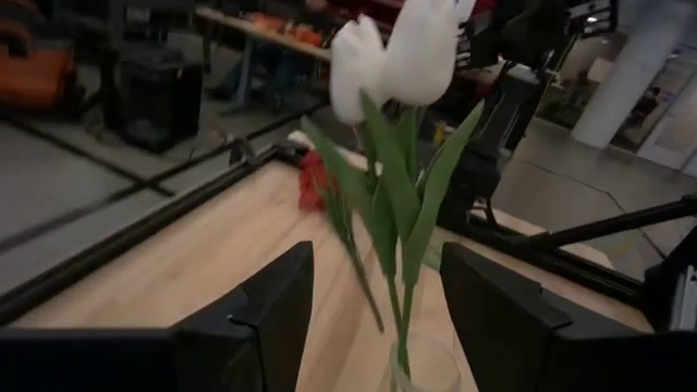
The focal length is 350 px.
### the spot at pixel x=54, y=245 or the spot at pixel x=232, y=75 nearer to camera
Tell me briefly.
I'd say the spot at pixel x=54, y=245.

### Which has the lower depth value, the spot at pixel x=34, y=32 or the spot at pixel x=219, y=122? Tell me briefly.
It looks like the spot at pixel x=34, y=32 is nearer.

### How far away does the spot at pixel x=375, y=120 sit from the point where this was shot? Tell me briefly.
0.16 m or so.

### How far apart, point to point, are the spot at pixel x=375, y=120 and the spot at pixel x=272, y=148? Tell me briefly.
That's roughly 0.59 m.

